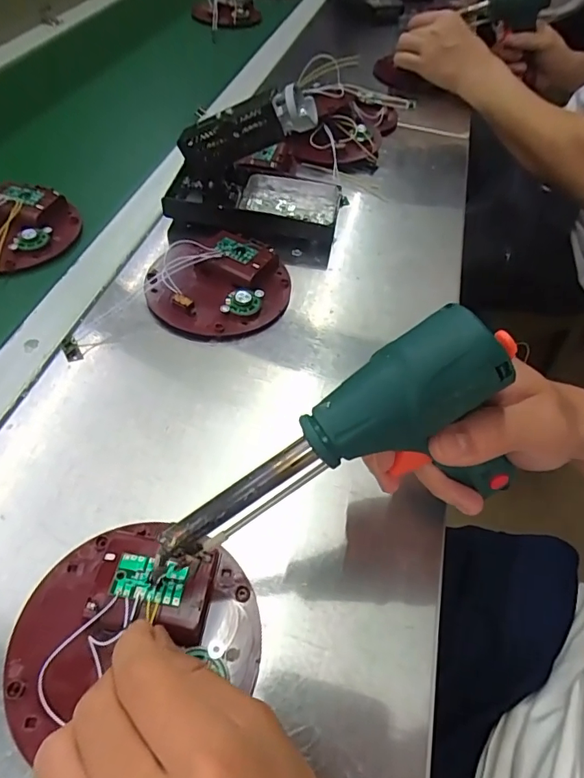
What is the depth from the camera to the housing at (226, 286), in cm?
40.6
